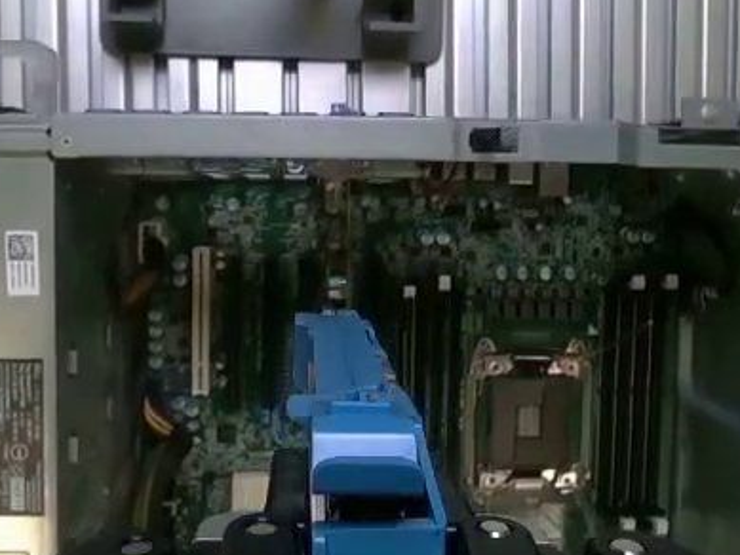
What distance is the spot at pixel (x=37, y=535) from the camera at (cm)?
29.7 centimeters
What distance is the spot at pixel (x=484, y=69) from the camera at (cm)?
46.3 centimeters
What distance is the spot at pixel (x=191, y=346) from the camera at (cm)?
44.1 centimeters
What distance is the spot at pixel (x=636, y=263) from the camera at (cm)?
47.0 centimeters
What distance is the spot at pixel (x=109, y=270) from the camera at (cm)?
36.7 centimeters
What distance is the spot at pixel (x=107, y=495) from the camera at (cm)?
36.4 centimeters
